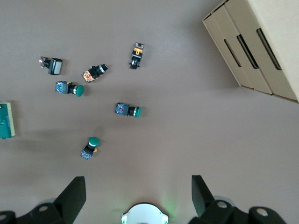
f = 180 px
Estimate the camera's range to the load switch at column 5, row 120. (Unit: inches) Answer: 23.6in
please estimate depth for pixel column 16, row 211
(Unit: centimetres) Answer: 73.6cm
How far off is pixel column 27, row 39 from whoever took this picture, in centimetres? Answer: 55.3cm
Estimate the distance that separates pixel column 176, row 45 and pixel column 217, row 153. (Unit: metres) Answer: 0.404m
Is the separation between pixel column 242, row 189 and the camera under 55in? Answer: yes
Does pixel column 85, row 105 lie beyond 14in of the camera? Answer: yes
